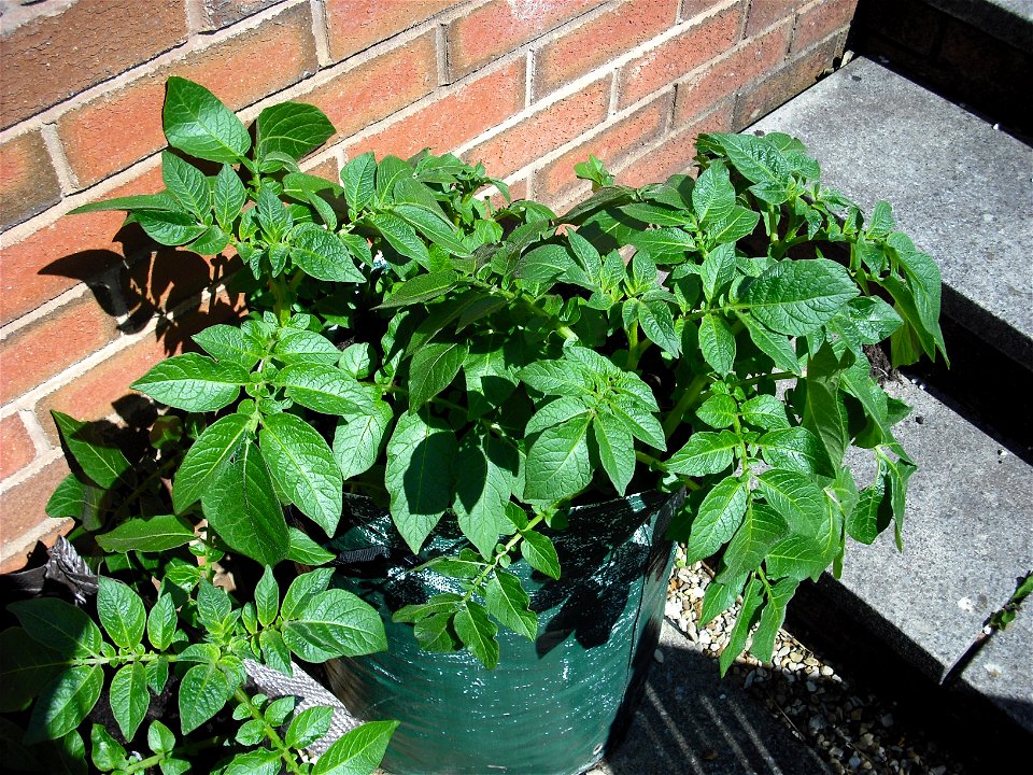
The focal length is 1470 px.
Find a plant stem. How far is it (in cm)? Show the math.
Position in the image: (684, 404)
Edges: (664, 436), (705, 375)
Apparent size = sqrt((705 - 664)**2 + (436 - 375)**2) = 73 px
Actual size ~ 5.1 cm
Depth = focal length * actual size / apparent size = 1470 * 5.1 / 73 = 102.7 cm
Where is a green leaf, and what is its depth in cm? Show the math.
Position in the image: (420, 475)
Edges: (413, 551), (424, 412)
Apparent size = sqrt((424 - 413)**2 + (551 - 412)**2) = 139 px
Actual size ~ 9.1 cm
Depth = focal length * actual size / apparent size = 1470 * 9.1 / 139 = 96.2 cm
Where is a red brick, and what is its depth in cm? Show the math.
Position in the image: (129, 367)
Edges: (43, 425), (237, 300)
Apparent size = sqrt((237 - 43)**2 + (425 - 300)**2) = 231 px
Actual size ~ 17.6 cm
Depth = focal length * actual size / apparent size = 1470 * 17.6 / 231 = 112.0 cm
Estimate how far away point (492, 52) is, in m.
1.231
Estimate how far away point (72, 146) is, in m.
1.000
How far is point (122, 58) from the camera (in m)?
0.994
